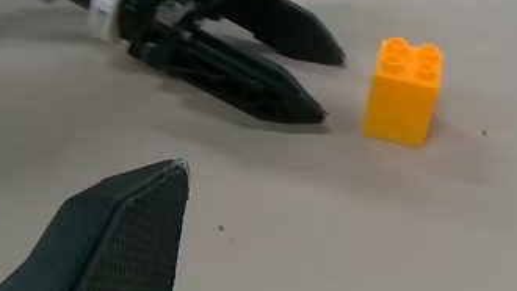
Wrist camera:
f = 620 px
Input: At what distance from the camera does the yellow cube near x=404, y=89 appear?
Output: 11.0 inches
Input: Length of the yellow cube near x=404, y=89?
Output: 1.9 inches
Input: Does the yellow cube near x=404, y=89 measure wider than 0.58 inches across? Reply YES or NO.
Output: YES
